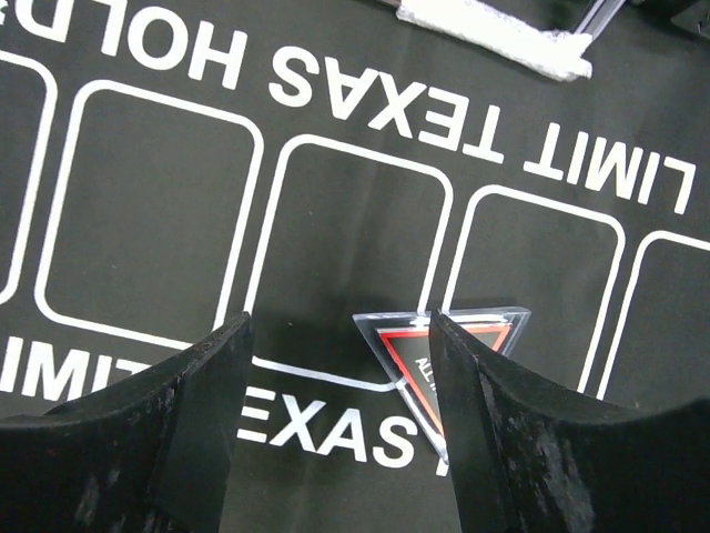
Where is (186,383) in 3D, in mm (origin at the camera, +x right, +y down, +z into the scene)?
(-37, 25, 93)

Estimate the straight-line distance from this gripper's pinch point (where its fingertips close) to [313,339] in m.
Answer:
0.032

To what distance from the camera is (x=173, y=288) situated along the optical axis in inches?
6.72

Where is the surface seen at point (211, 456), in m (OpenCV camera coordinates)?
(-0.036, 0.047, 0.107)

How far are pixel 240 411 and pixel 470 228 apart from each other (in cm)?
11.3

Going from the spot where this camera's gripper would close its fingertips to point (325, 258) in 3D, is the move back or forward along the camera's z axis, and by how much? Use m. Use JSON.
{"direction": "forward", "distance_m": 0.026}

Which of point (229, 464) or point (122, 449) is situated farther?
point (229, 464)

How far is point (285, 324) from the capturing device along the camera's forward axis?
0.176 m

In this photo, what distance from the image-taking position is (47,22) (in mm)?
159

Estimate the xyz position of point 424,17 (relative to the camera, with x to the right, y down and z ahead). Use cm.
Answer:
(2.5, -9.6, 16.5)

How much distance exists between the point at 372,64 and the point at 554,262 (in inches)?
4.37

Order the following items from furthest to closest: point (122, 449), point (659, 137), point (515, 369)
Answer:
1. point (659, 137)
2. point (515, 369)
3. point (122, 449)

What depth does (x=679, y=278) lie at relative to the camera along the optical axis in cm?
19.1

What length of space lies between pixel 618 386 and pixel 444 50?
0.535 feet

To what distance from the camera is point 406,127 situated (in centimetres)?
17.5

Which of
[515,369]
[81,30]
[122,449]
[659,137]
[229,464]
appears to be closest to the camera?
[122,449]

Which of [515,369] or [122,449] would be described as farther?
[515,369]

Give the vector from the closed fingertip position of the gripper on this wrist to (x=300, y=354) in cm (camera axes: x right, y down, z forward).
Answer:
(-1.7, 1.5, 2.8)

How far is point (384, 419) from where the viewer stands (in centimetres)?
18.3

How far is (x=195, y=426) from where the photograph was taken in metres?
0.097

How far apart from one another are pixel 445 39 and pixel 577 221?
9.3 centimetres

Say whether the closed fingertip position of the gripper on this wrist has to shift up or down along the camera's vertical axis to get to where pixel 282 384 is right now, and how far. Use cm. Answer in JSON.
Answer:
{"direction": "down", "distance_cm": 2.8}

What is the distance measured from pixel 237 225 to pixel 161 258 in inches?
1.27

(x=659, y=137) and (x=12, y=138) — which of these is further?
(x=659, y=137)

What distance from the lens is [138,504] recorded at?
7.2 cm

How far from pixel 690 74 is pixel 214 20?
0.652 ft

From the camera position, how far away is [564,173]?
0.182m
